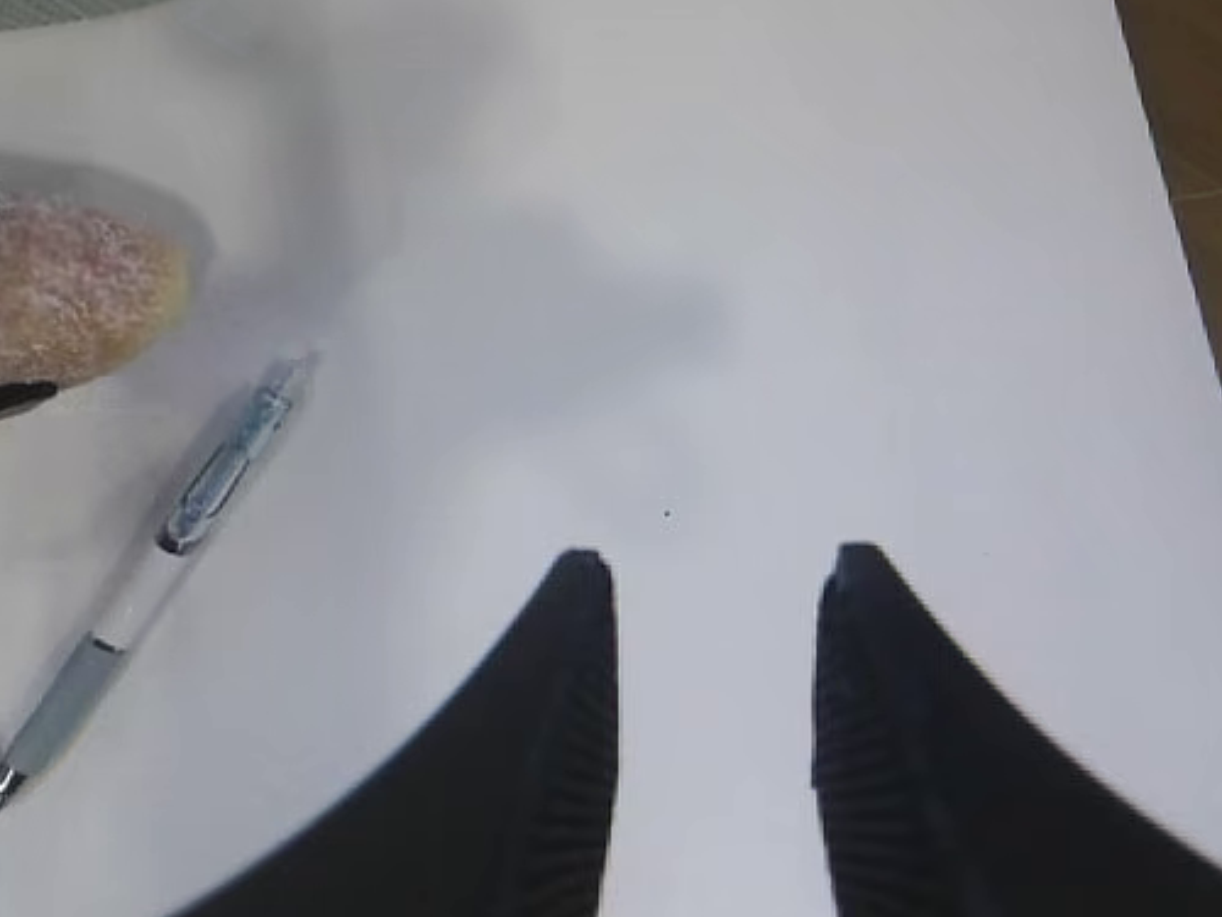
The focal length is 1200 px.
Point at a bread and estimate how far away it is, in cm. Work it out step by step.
Location: (52, 289)
Edge pixels: (62, 201), (62, 385)
Size in pixels = 385 − 201 = 184 px
True size ≈ 5.3 cm
Depth = focal length × true size / size in pixels = 1200 × 5.3 / 184 = 34.6 cm
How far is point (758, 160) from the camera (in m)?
0.404
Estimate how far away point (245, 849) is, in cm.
34.5
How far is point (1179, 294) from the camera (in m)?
0.410
